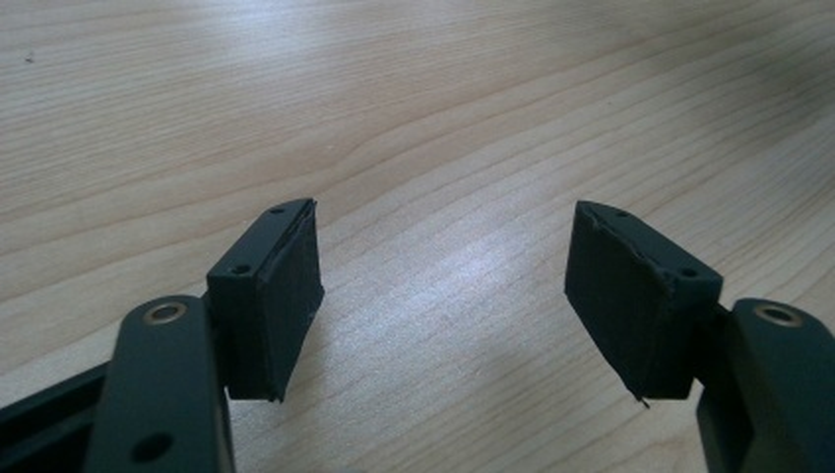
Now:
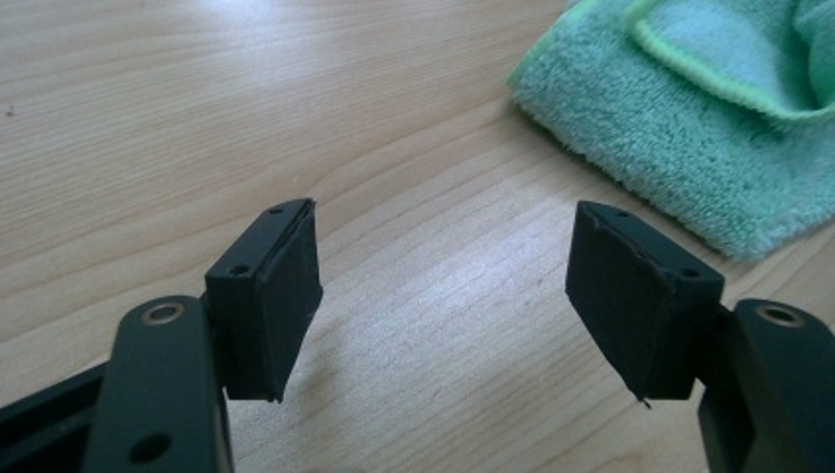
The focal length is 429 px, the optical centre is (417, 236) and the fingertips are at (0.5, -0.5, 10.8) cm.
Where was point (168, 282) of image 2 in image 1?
[199, 242]
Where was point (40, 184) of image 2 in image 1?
[63, 134]
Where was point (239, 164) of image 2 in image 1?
[271, 127]
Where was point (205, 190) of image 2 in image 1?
[237, 151]
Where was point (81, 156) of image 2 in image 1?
[106, 109]
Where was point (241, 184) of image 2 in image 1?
[273, 147]
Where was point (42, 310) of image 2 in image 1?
[66, 263]
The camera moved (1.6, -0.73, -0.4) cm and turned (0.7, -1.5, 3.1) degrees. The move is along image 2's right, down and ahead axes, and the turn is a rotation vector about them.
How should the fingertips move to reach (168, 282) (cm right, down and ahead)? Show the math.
Match in image 1: (199, 242)
Lens distortion: small
With the camera's turn undone = (199, 242) rotated by (-0.7, 1.5, -3.1) degrees = (214, 258)
Shift in x = 214 - 168 = 46 px
Pixels from centre = 214 - 417 = -203 px
Depth = (focal length * move right - pixels from centre * move ahead) / shift = (429 * 1.6 - (-203) * (-0.4)) / 46 = (686.4 - 81.2) / 46 = 605.2 / 46 = 13.2 cm
Right of the camera = (x - centre x) * depth / focal length = (168 - 417) * 13.2 / 429 = -7.7 cm
Down from the camera = (y - centre y) * depth / focal length = (282 - 236) * 13.2 / 429 = 1.4 cm
From the fingertips = (right, down, depth) - fingertips = (-7.7, 1.4, 13.2) - (0.5, -0.5, 10.8) = (-8.2, 1.9, 2.4) cm
Would closing now pinch that exact spot? no
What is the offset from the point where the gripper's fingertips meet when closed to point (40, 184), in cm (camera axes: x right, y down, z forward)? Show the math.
Match in image 1: (63, 134)
Lens distortion: small
With the camera's turn undone = (63, 134) rotated by (-0.7, 1.5, -3.1) degrees = (78, 160)
Shift in x = 78 - 40 = 38 px
Pixels from centre = 78 - 417 = -339 px
Depth = (focal length * move right - pixels from centre * move ahead) / shift = (429 * 1.6 - (-339) * (-0.4)) / 38 = (686.4 - 135.6) / 38 = 550.8 / 38 = 14.5 cm
Right of the camera ~ -12.9 cm
Down from the camera ~ -1.8 cm
From the fingertips = (right, down, depth) - fingertips = (-12.9, -1.8, 14.5) - (0.5, -0.5, 10.8) = (-13.4, -1.3, 3.7) cm
Would closing now pinch that exact spot? no
